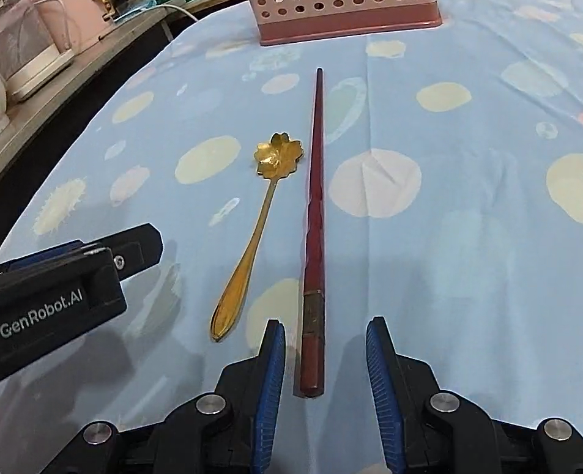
Is the camera closer to the blue dotted tablecloth at (536, 255) than to the dark red chopstick at (313, 219)? (Y/N) Y
Which one's further back, the spot at pixel (553, 151) or the spot at pixel (492, 119)? spot at pixel (492, 119)
Estimate, in the real 3D scene, the distance from the blue dotted tablecloth at (536, 255) to the spot at pixel (560, 244). Report lengths in inches. Number only. 0.5
What's the distance to the gold flower-bowled spoon at (255, 243) from the camera position? Report lengths in inches. Number only. 7.0
How far into the scene is the spot at pixel (525, 308), counting from the camera? Report lengths in inches. Number only. 4.6
